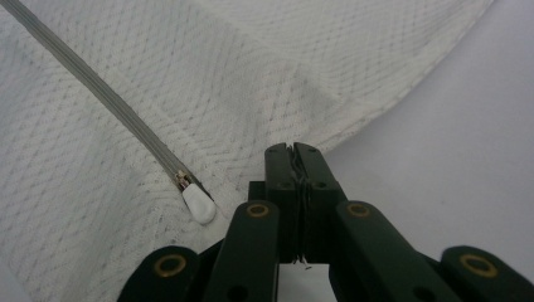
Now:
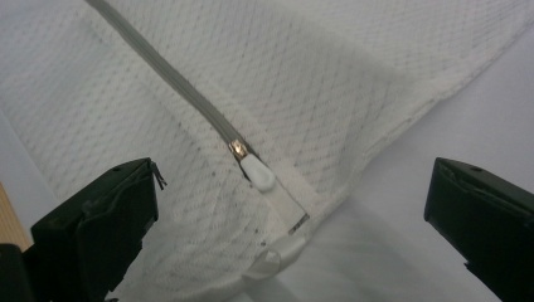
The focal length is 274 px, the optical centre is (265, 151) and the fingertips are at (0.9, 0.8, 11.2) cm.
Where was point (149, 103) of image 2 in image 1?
[91, 135]
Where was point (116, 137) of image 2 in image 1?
[56, 175]
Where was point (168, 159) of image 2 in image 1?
[112, 197]
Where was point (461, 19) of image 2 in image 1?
[411, 20]
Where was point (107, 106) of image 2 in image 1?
[44, 140]
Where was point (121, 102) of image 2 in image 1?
[60, 135]
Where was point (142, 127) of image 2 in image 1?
[85, 162]
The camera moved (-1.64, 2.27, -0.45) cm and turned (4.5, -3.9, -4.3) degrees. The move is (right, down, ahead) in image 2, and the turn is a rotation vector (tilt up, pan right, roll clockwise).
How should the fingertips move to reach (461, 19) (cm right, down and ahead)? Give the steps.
Match in image 1: (411, 20)
Lens distortion: small
With the camera's turn undone = (411, 20) rotated by (-4.5, 3.9, 4.3) degrees = (439, 53)
Shift in y = 53 - 19 = 34 px
Pixels from centre = 53 - 151 = -98 px
Depth = (focal length · move down - pixels from centre · move ahead) / shift = (274 · 2.27 - (-98) · (-0.45)) / 34 = (621.98 - 44.1) / 34 = 577.88 / 34 = 17.0 cm
Right of the camera ≈ 12.3 cm
Down from the camera ≈ -8.3 cm
Offset = (right, down, depth) - fingertips = (12.3, -8.3, 17.0) - (0.9, 0.8, 11.2) = (11.4, -9.1, 5.8) cm
Between the fingers? no
